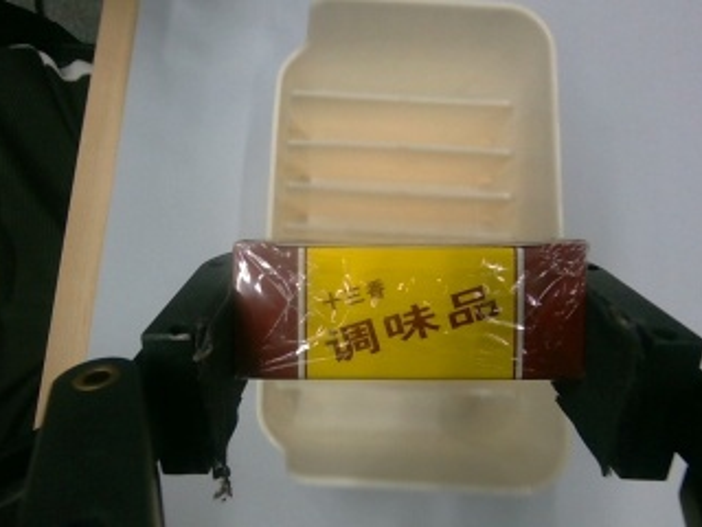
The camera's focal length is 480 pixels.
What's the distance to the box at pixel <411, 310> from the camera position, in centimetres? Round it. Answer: 8 centimetres
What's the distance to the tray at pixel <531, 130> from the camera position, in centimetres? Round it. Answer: 25 centimetres
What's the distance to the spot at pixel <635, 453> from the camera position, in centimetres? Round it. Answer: 7 centimetres
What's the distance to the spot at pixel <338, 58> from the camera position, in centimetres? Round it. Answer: 27 centimetres
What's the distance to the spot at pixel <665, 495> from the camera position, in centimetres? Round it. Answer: 30 centimetres
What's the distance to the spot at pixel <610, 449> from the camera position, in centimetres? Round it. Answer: 7 centimetres
